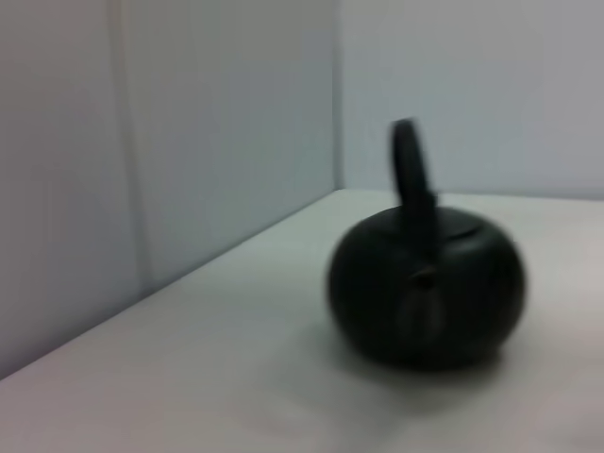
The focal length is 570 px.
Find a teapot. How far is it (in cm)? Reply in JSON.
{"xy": [426, 297], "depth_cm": 30.2}
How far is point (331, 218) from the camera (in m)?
0.718
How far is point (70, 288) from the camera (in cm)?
45.6
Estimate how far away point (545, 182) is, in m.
0.733
